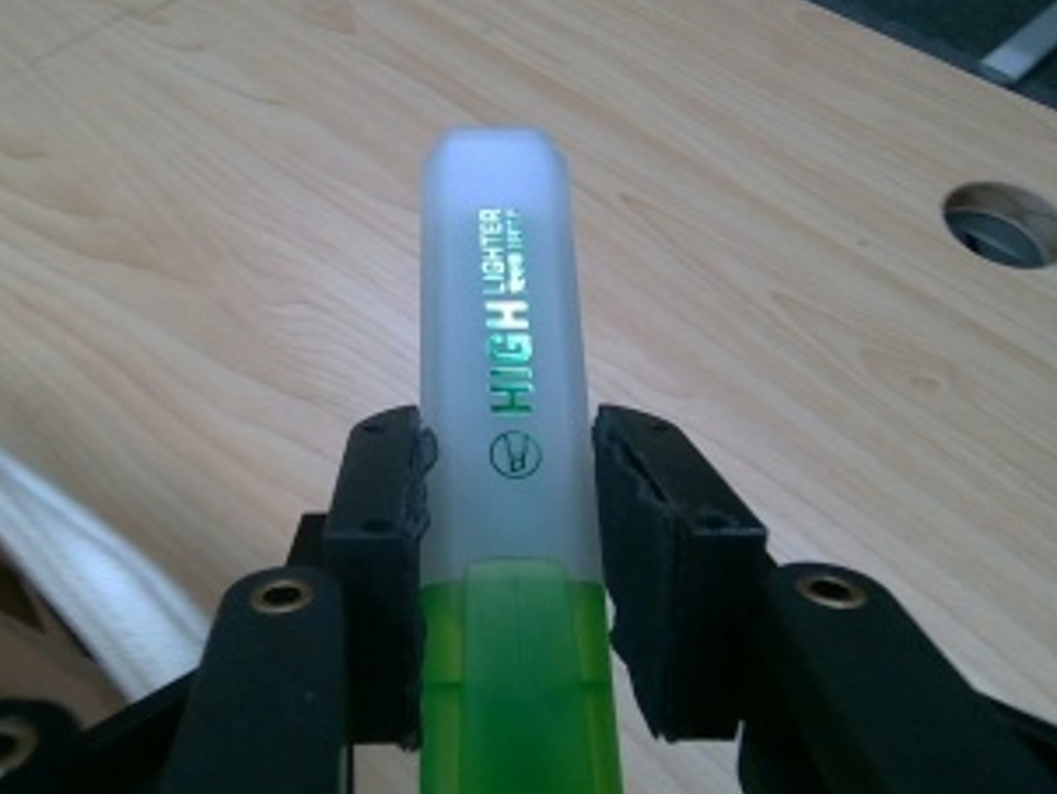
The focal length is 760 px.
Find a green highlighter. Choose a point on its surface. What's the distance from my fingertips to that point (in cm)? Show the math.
Where the fingertips would meet: at (503, 456), depth ≈ 11.2 cm
Green highlighter: at (519, 774), depth ≈ 6.9 cm
Forward = object depth − fingertip depth = 6.9 − 11.2 = -4.3 cm
Right of the fingertips ≈ -0.2 cm
Down from the fingertips ≈ 2.7 cm
Total distance = √(forward² + right² + down²) = √((-4.3)² + (-0.2)² + 2.7²) = 5.1 cm
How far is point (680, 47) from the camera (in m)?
0.38
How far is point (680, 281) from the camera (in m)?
0.30
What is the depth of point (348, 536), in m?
0.07
